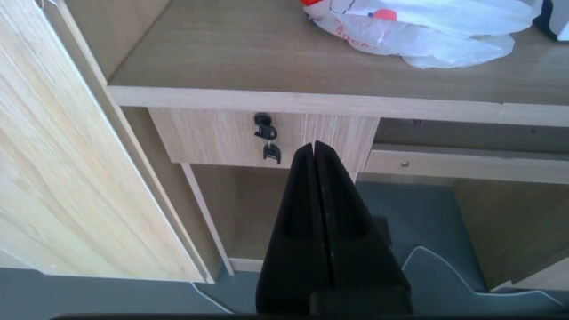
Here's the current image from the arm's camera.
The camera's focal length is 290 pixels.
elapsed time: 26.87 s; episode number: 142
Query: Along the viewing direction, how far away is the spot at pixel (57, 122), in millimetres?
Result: 355
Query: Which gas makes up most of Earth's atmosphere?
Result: Nitrogen
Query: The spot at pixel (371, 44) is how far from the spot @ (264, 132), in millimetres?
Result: 168
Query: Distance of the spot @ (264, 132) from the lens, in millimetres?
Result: 374
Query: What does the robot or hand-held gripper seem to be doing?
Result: It seems to be reaching toward the wooden drawer, perhaps to open or close it.
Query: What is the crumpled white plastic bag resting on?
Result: It is resting on the wooden desk surface.
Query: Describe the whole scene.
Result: A black gripper points toward a light wooden piece of furniture with a drawer that has a black fitting on its front. Some items lie on the surface above, and a light wooden panel stands on the left. The floor is grey-blue, with a pale cable running across it.
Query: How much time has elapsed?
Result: 26.87 s
